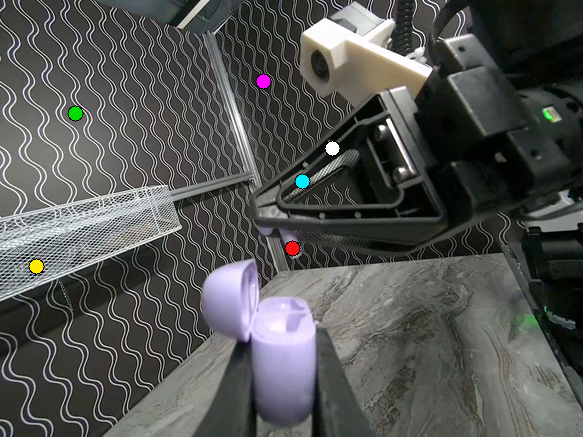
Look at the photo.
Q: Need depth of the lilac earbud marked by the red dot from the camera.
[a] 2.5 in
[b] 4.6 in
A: b
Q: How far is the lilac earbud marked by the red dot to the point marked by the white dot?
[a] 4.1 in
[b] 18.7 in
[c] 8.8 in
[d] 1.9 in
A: d
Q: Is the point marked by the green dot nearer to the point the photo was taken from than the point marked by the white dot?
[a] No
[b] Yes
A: a
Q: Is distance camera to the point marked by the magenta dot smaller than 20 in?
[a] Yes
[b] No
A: b
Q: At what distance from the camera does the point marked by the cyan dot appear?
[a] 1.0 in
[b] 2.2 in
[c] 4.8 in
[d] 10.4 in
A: c
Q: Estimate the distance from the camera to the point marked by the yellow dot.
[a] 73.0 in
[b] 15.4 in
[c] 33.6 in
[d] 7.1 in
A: b
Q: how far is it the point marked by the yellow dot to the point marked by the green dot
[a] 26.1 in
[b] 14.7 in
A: b
